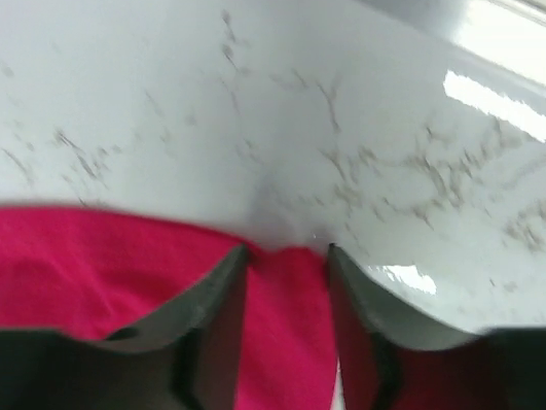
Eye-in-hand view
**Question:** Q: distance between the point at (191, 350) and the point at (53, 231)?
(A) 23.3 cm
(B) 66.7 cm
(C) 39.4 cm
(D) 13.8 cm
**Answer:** (D) 13.8 cm

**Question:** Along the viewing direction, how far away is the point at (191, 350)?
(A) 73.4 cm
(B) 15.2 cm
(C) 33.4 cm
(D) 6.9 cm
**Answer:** (D) 6.9 cm

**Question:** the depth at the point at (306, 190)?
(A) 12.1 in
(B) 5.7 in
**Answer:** (B) 5.7 in

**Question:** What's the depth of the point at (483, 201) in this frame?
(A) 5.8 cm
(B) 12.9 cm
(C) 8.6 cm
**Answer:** (B) 12.9 cm

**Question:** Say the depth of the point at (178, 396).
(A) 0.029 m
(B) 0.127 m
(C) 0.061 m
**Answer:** (C) 0.061 m

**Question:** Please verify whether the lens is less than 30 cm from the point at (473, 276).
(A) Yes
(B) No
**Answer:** (A) Yes

